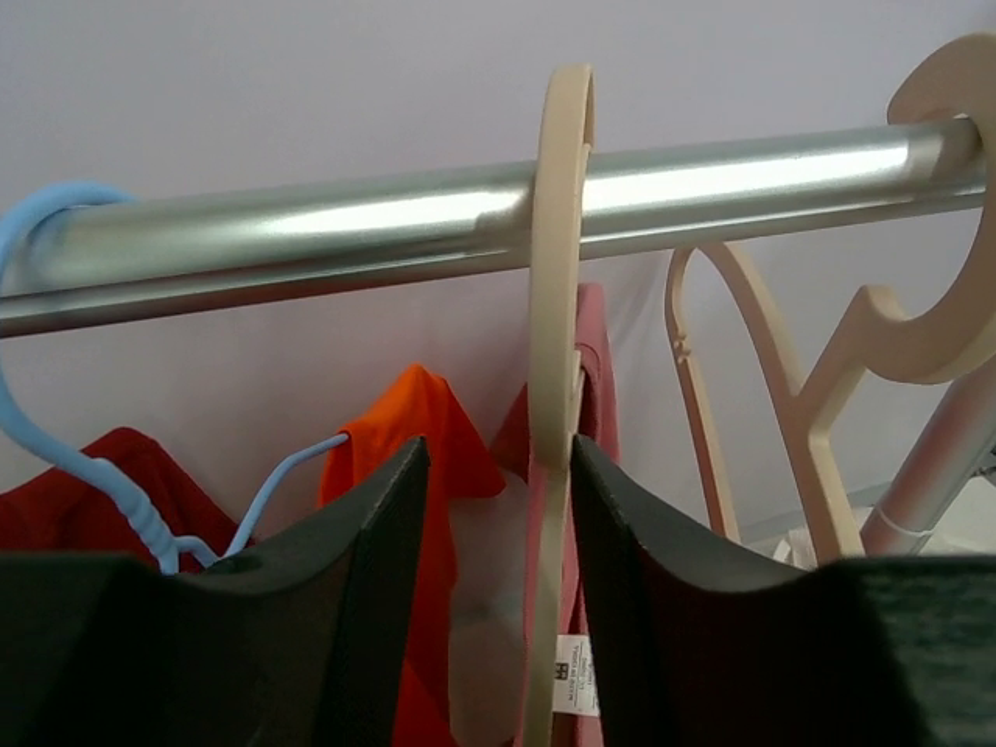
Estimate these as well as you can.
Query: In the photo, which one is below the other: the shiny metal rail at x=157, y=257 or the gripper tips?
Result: In the photo, the gripper tips are below the shiny metal rail at x=157, y=257.
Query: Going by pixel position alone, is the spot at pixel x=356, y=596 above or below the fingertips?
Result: In the photo, the spot at pixel x=356, y=596 is below the fingertips.
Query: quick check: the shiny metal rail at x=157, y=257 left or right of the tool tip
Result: The shiny metal rail at x=157, y=257? left.
